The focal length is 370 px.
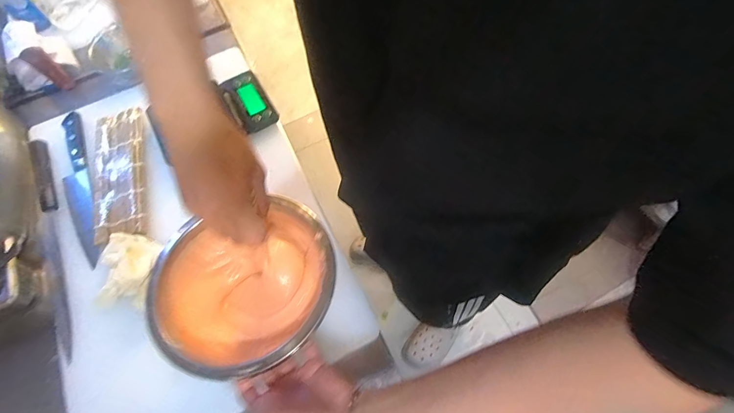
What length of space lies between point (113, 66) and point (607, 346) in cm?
95.0

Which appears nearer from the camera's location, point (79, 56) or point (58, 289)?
point (58, 289)

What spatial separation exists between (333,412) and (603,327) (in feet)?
0.784

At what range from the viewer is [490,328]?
1484 mm

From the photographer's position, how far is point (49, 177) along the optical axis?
2.124ft

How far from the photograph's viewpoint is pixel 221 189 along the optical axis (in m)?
0.342

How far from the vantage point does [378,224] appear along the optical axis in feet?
1.680

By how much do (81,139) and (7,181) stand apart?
0.128 m

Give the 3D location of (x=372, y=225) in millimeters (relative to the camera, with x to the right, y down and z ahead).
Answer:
(8, 27, 524)

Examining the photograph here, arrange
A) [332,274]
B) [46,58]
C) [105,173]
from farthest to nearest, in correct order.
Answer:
[46,58], [105,173], [332,274]

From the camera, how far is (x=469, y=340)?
148.5 cm

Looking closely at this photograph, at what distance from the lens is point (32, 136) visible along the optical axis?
0.685 m

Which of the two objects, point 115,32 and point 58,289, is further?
point 115,32

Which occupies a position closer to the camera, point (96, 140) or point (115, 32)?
point (96, 140)

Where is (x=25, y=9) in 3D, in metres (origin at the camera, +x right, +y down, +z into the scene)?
(-0.724, -0.418, 0.786)

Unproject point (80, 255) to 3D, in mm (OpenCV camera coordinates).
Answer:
(-450, 76, 582)

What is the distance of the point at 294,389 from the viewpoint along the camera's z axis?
38.4 cm

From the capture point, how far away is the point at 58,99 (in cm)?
77.1

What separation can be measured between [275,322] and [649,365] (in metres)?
0.377

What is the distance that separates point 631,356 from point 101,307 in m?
0.638

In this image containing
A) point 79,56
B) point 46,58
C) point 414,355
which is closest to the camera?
point 46,58

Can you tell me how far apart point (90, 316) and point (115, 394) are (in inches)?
4.62

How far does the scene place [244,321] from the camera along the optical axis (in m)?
0.485
